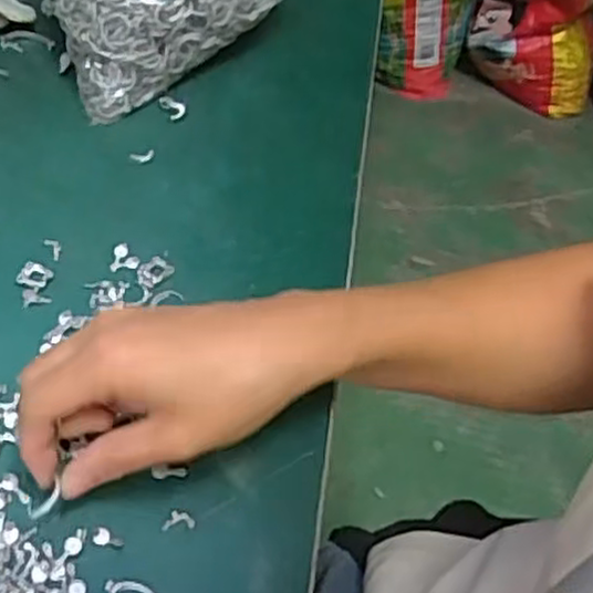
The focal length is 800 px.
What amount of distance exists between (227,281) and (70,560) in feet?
0.513

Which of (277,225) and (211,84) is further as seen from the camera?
(211,84)

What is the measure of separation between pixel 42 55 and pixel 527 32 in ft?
4.364

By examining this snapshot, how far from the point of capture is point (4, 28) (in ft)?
1.651

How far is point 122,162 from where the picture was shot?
1.517 feet

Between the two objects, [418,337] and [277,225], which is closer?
[418,337]

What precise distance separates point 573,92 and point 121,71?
1.461 m

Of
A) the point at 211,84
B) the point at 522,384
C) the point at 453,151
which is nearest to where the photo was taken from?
the point at 522,384

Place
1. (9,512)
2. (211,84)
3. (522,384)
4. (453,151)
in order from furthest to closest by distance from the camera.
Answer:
(453,151), (211,84), (522,384), (9,512)

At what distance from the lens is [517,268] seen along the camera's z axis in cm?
41.3

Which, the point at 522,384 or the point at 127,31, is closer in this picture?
the point at 522,384

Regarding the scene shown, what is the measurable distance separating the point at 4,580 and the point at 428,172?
53.49 inches

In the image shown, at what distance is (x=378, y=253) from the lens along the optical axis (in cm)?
145.3

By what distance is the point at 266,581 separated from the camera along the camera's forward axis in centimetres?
34.4

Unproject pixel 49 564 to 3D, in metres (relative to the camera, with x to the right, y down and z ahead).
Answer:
(-0.101, 0.108, 0.328)

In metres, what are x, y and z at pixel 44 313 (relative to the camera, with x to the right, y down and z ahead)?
(-0.127, 0.009, 0.392)

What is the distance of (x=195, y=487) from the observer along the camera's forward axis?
0.359 m

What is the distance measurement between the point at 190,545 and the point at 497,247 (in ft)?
4.252

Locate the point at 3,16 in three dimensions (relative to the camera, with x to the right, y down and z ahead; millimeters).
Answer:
(-196, -188, 497)

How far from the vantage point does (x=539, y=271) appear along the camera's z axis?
16.28 inches

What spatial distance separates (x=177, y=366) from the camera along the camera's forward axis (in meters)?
0.305

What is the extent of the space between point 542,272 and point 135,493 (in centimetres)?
22.1

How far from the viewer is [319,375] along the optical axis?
327mm
